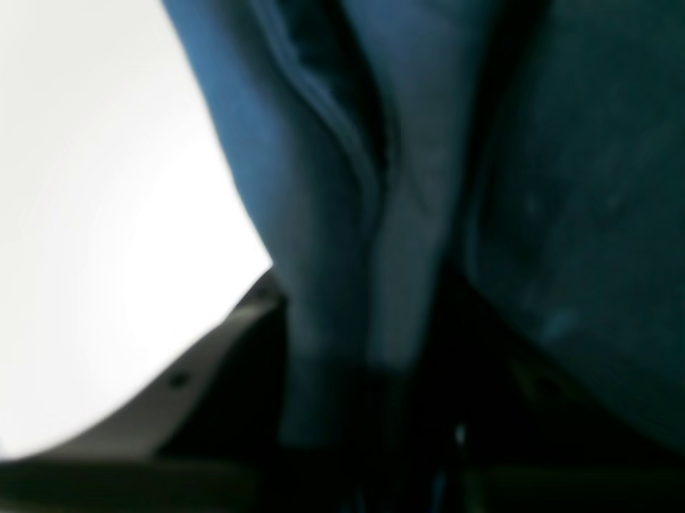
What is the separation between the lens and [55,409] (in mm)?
298

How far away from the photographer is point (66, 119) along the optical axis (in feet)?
0.570

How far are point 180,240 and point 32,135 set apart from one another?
0.090 meters

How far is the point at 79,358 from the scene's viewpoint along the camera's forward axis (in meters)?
0.251

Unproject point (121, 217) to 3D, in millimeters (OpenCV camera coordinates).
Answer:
(-100, -18, 182)

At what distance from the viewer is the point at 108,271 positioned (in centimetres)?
20.2

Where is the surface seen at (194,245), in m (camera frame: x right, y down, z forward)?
(-0.064, -0.005, 0.171)

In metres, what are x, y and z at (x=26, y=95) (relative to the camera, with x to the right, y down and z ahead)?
(-0.141, -0.072, 0.179)

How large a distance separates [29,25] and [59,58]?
0.061 ft

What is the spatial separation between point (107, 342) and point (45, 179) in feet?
0.308

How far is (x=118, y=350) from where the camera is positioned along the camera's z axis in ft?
0.750

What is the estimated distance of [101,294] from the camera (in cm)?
21.3

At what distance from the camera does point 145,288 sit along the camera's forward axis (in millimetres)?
195

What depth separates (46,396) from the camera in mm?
295

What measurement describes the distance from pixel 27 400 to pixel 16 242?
0.161 meters

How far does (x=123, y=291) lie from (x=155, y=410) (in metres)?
0.165

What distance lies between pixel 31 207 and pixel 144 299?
0.259 ft

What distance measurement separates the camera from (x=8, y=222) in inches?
8.79
